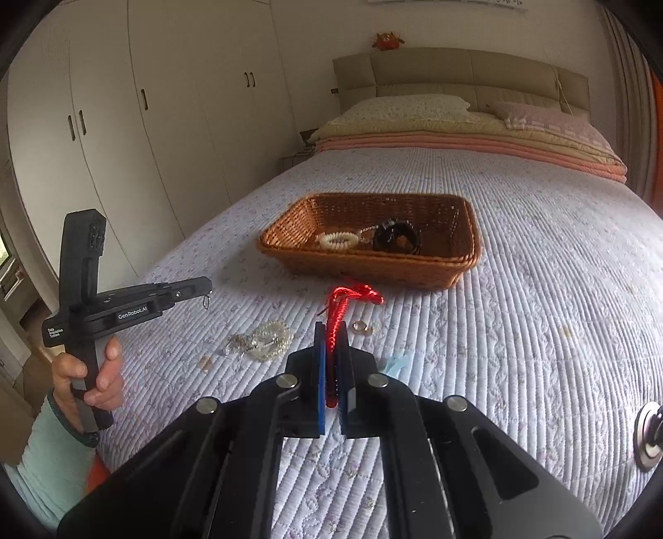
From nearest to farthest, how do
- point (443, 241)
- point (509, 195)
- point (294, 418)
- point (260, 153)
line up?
point (294, 418) → point (443, 241) → point (509, 195) → point (260, 153)

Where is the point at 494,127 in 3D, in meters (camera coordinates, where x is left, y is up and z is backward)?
(-0.734, 0.635, -0.830)

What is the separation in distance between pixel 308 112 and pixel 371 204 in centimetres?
189.1

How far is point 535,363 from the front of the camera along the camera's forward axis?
0.597ft

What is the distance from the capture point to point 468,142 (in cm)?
91.1

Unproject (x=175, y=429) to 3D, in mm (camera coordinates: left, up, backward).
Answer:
(43, -44, -51)

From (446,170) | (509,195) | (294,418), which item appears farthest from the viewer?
(446,170)

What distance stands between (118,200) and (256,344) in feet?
3.704

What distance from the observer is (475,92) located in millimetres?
1109

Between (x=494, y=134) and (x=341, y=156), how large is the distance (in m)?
0.715

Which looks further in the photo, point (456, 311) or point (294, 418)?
point (456, 311)

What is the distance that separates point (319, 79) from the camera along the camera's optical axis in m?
1.625

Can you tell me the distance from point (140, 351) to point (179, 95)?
1389mm

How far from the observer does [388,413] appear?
0.064 meters

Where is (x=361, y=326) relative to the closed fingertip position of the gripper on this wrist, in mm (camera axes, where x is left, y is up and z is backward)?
(-33, -25, -145)

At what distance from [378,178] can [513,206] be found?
1.255 ft

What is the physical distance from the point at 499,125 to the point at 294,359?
1.256 meters

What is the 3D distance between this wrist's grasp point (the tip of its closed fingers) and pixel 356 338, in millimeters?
142

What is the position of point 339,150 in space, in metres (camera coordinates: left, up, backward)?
(-0.044, 0.580, -1.153)

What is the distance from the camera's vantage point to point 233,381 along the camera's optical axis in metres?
0.239

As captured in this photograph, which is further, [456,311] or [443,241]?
[443,241]

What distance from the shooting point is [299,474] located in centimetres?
15.6

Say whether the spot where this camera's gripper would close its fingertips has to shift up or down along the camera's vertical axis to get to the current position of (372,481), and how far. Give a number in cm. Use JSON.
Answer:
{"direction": "down", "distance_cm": 12.4}

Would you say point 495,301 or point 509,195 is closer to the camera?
point 495,301

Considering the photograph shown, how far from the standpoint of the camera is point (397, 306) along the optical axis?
292 millimetres

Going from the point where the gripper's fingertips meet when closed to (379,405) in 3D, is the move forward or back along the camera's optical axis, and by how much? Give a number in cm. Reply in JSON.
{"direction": "back", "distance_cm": 5.8}

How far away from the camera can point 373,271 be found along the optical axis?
0.986 ft
